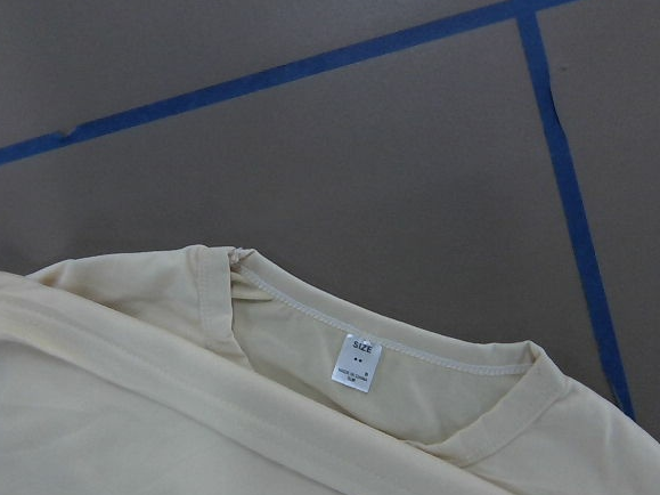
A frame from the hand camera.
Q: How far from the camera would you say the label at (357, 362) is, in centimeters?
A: Its depth is about 28.3 cm.
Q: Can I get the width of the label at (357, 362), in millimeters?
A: Maybe 21 mm.
